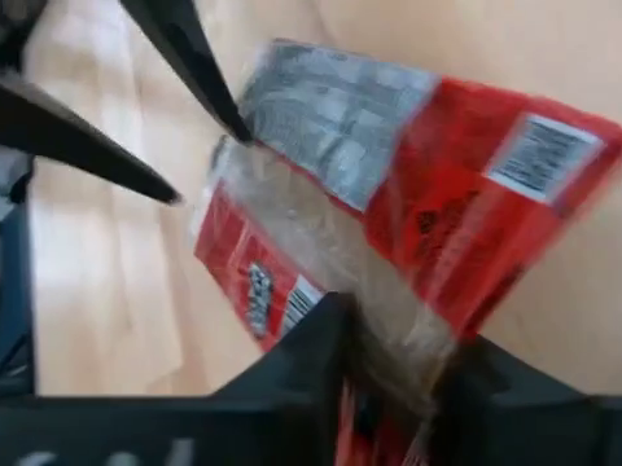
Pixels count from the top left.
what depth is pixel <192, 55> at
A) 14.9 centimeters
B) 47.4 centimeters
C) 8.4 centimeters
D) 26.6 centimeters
A
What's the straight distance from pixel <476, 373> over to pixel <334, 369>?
2.7 centimeters.
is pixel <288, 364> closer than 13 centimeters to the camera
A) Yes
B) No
A
